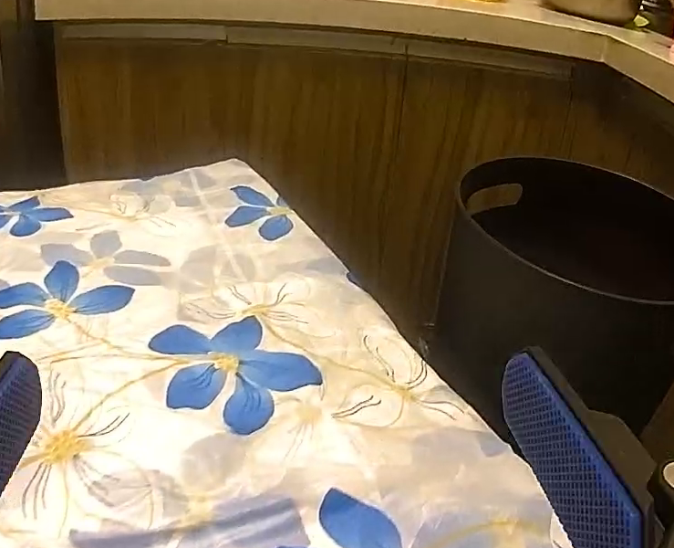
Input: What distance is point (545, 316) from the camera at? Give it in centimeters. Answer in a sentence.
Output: In camera coordinates, point (545, 316) has a depth of 32.4 centimeters.
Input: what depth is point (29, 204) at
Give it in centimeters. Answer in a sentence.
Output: Point (29, 204) is at a depth of 48.1 centimeters.
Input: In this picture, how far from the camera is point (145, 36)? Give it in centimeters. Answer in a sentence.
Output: In camera coordinates, point (145, 36) has a depth of 83.5 centimeters.
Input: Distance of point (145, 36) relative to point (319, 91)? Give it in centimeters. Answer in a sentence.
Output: The estimated distance from point (145, 36) to point (319, 91) is 30.7 centimeters.
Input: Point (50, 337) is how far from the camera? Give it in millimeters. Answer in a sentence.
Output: Measured from the camera, point (50, 337) is 312 millimeters away.
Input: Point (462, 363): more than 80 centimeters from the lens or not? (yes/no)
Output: no
